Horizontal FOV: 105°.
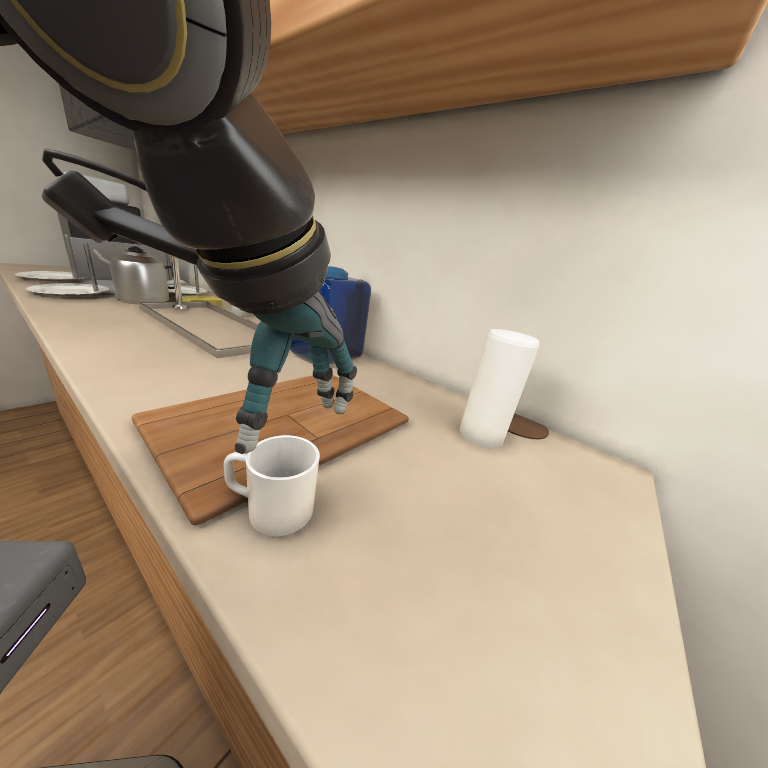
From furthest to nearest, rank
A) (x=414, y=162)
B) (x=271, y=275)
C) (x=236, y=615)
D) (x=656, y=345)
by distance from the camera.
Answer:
(x=414, y=162) → (x=656, y=345) → (x=236, y=615) → (x=271, y=275)

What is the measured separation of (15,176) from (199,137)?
2669 millimetres

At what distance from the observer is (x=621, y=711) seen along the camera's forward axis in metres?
0.263

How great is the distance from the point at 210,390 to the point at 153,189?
0.652 metres

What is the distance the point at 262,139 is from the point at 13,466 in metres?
2.347

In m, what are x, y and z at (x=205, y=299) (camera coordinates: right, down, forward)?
(-0.836, -0.396, 1.378)

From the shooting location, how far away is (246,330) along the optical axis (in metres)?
1.134

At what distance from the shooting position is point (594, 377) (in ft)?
2.200

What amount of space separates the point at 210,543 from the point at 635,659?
475 mm

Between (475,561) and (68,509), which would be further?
(68,509)

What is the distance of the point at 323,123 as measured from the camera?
92.7 cm

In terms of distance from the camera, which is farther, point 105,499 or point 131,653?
point 105,499

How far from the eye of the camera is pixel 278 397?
65.4cm

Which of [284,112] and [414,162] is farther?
[284,112]

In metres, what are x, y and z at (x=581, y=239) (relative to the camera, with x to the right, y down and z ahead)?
(0.422, -0.309, 0.629)

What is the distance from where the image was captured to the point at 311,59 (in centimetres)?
61.7

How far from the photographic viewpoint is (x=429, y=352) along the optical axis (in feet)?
3.009

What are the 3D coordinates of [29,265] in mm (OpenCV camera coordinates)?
(-1946, -651, 1616)

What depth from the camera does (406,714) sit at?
24.1 centimetres

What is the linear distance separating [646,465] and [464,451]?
1.371ft

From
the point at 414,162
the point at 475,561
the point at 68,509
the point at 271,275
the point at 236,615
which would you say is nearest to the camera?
the point at 271,275

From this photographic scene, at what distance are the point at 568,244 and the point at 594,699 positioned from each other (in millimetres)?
734

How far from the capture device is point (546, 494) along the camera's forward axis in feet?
1.704
